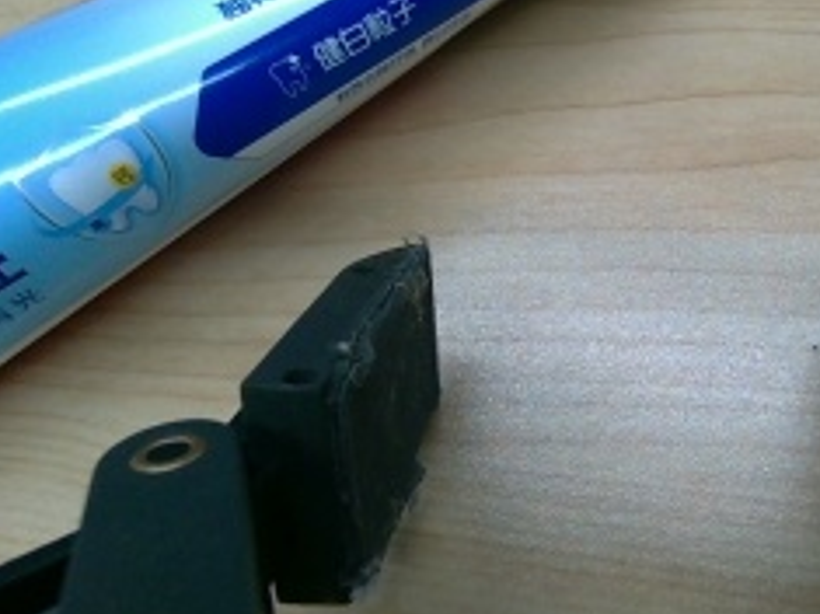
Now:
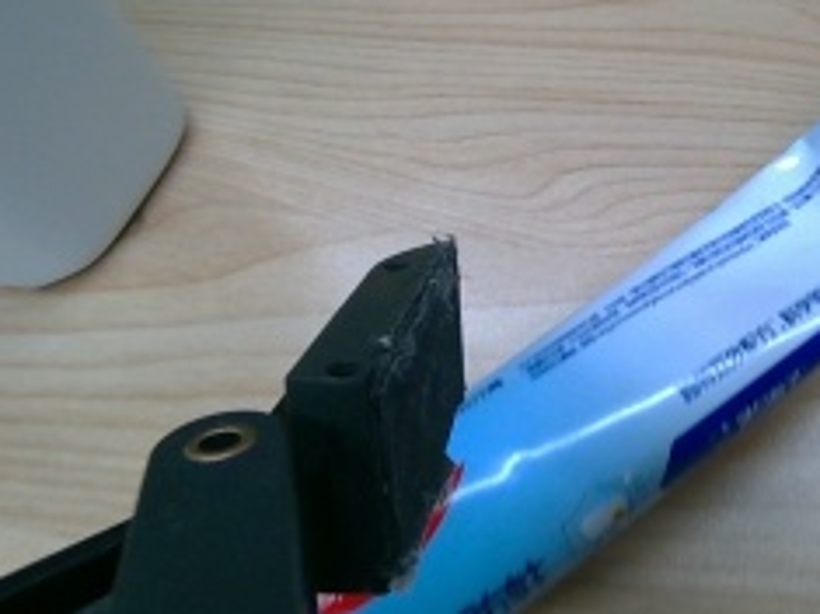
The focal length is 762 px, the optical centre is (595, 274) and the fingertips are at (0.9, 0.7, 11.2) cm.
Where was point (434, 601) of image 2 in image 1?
out of view
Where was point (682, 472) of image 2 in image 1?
[258, 135]
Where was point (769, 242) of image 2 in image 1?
out of view
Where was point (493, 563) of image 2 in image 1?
out of view
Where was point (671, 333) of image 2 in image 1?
out of view
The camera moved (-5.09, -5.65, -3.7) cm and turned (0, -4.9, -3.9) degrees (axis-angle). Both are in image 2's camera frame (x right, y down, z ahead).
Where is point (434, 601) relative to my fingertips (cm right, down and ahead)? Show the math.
Same point in image 1: out of view, so can't triangulate
Estimated depth ≈ 12.1 cm
Right of the camera = (x - centre x) · depth / focal length = (434 - 595) · 12.1 / 762 = -2.6 cm
Down from the camera = (y - centre y) · depth / focal length = (601 - 274) · 12.1 / 762 = 5.2 cm
Offset = (right, down, depth) - fingertips = (-2.6, 5.2, 12.1) - (0.9, 0.7, 11.2) = (-3.5, 4.5, 0.9) cm
Between the fingers? no
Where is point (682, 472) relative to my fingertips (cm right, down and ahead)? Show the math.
Same point in image 1: (258, 135)
Lens distortion: small
Without the rotation = (258, 135) rotated by (0, 4.9, 3.9) degrees = (343, 120)
Parallax in y = 120 - 472 = -352 px
Pixels from centre = 120 - 274 = -154 px
Depth = (focal length · move down - pixels from centre · move ahead) / parallax = (762 · (-5.65) - (-154) · (-3.7)) / (-352) = (-4305.3 - 569.8) / (-352) = -4875.1 / (-352) = 13.8 cm
Right of the camera = (x - centre x) · depth / focal length = (682 - 595) · 13.8 / 762 = 1.6 cm
Down from the camera = (y - centre y) · depth / focal length = (472 - 274) · 13.8 / 762 = 3.6 cm
Offset = (right, down, depth) - fingertips = (1.6, 3.6, 13.8) - (0.9, 0.7, 11.2) = (0.7, 2.9, 2.6) cm
Between the fingers? no
